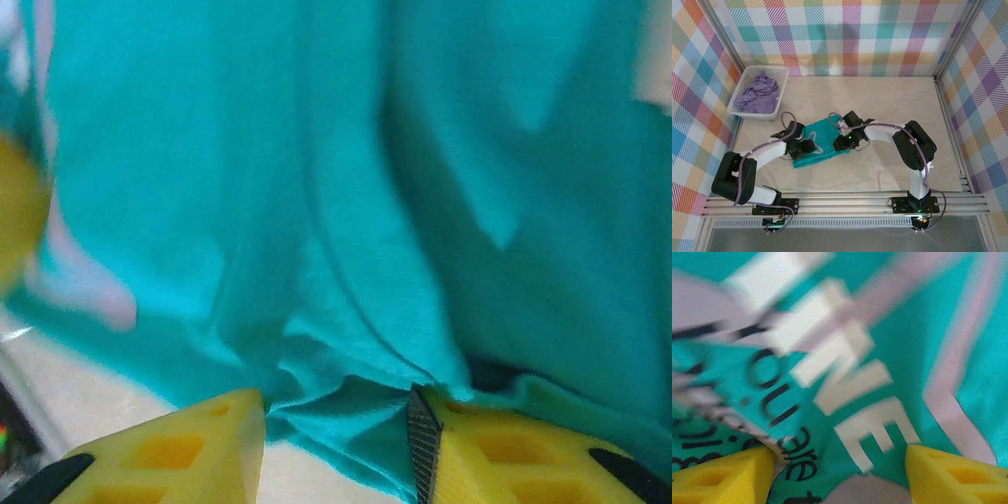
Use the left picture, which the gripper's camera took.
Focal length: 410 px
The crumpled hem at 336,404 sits 11 millimeters from the gripper's fingertips.
